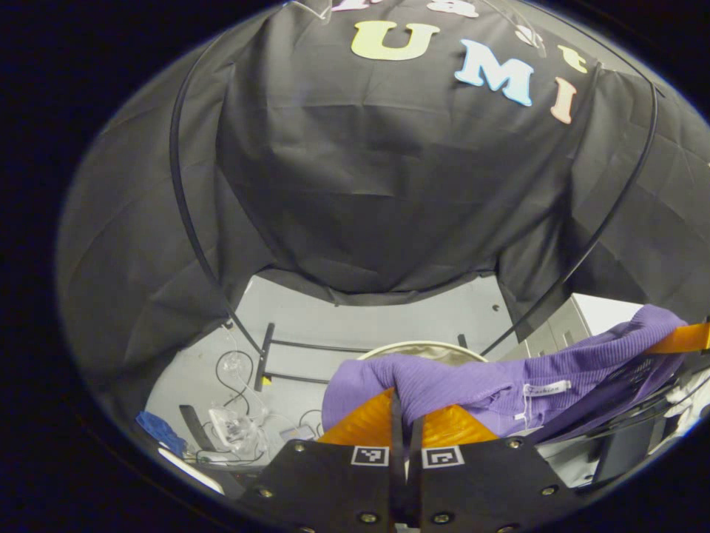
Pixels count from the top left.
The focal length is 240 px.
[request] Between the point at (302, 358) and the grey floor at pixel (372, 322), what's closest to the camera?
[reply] It looks like the point at (302, 358) is nearer.
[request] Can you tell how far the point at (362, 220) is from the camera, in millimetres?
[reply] It's roughly 866 mm from the lens.
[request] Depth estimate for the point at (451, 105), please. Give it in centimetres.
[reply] Maybe 52.8 cm.
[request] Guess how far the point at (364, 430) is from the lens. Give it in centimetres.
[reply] 8.1 cm from the camera.
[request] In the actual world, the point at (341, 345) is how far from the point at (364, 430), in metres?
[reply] Close to 0.889 m.
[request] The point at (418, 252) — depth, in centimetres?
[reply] I'd say 98.4 cm.
